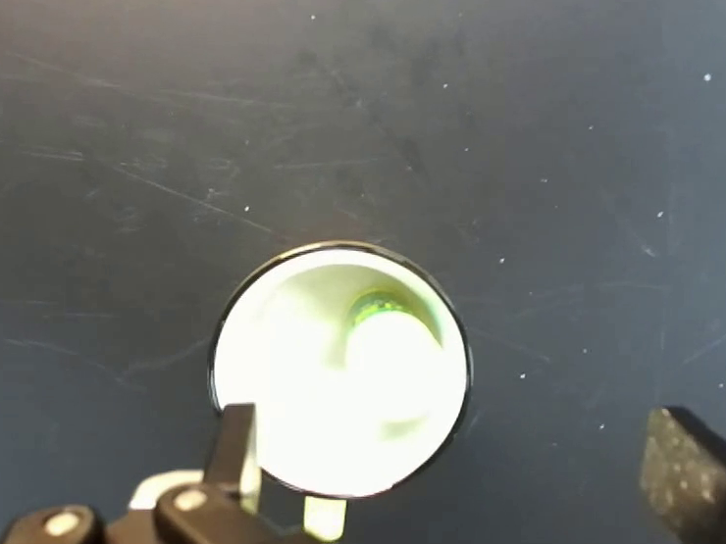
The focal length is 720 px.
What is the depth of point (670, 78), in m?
0.31
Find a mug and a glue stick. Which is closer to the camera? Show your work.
Mug: pixel (289, 317), depth ≈ 29.9 cm
Glue stick: pixel (398, 359), depth ≈ 24.0 cm
Comparison: 24.0 < 29.9
Answer: glue stick
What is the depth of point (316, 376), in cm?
29.9
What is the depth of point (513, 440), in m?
0.35
